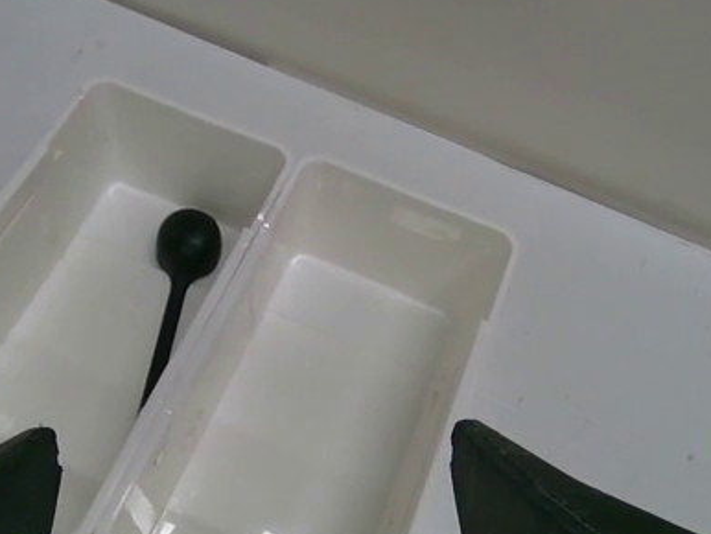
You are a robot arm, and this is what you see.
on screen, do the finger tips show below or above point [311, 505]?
above
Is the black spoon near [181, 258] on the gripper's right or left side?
left
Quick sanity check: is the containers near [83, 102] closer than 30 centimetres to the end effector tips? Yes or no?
no
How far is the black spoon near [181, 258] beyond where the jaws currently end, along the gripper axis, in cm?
27
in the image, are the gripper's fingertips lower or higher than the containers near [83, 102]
lower
